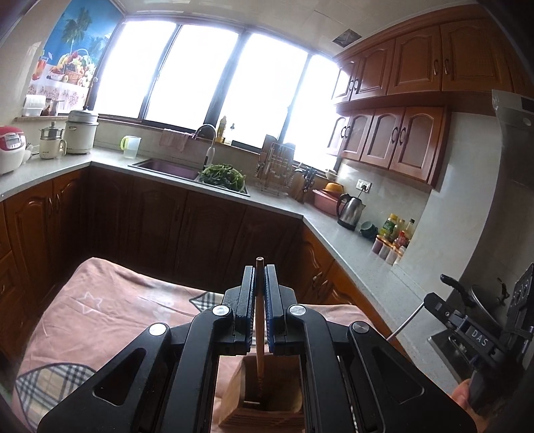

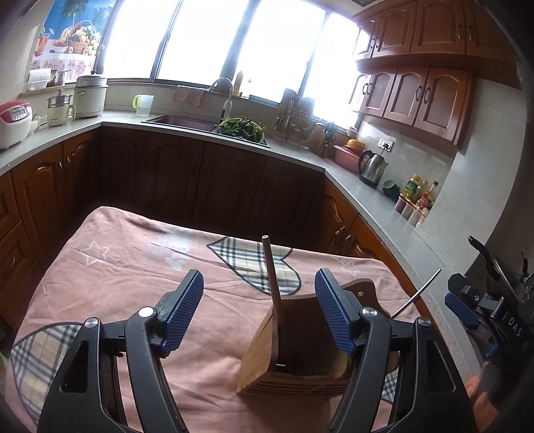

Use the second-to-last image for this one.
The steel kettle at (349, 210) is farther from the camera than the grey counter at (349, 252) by 46 centimetres.
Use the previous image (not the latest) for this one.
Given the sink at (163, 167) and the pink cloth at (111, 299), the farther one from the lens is the sink.
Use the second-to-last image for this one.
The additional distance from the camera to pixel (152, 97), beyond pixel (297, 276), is 36 centimetres.
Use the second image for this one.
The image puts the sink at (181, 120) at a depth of 132 centimetres.
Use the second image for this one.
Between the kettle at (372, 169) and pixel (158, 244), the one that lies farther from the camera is the kettle at (372, 169).
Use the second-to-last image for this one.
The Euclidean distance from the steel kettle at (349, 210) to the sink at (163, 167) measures 140 centimetres.
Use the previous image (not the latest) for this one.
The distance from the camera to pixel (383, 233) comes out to 116 centimetres.
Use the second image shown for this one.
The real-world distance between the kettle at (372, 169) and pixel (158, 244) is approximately 134 centimetres.
